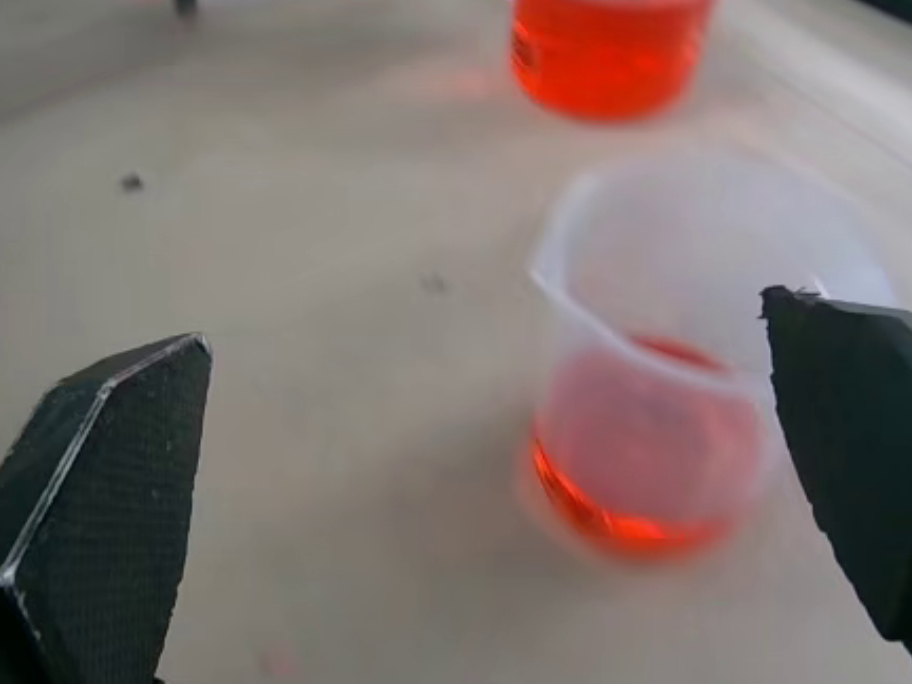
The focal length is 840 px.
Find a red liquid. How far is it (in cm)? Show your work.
Location: (585, 64)
Endpoints: (517, 10), (704, 29)
Apparent size = sqrt((704 - 517)^2 + (29 - 10)^2) = 188 px
True size: about 7.5 cm
Distance from the camera = focal length * true size / apparent size = 840 * 7.5 / 188 = 33.5 cm
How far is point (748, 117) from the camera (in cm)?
35.4
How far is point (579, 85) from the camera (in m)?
0.340
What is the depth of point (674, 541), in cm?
21.9
